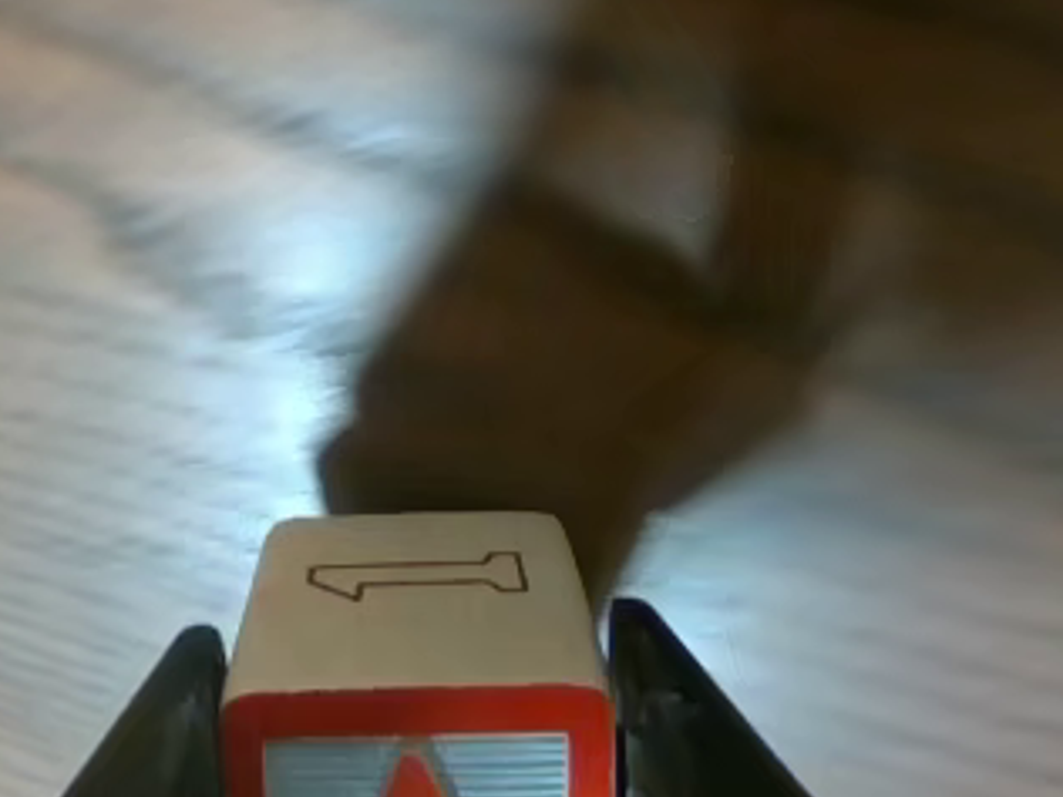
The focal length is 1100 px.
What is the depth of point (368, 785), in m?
0.080
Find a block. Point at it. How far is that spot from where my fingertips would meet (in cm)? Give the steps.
Where the fingertips would meet: pixel (387, 708), depth ≈ 9.5 cm
Block: pixel (418, 721), depth ≈ 7.9 cm
Forward = object depth - fingertip depth = 7.9 - 9.5 = -1.6 cm
Right of the fingertips ≈ 0.2 cm
Down from the fingertips ≈ -0.5 cm
Straight-line distance = √(forward² + right² + down²) = √((-1.6)² + 0.2² + (-0.5)²) = 1.7 cm
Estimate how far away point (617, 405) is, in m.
0.101
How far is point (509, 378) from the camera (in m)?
0.103
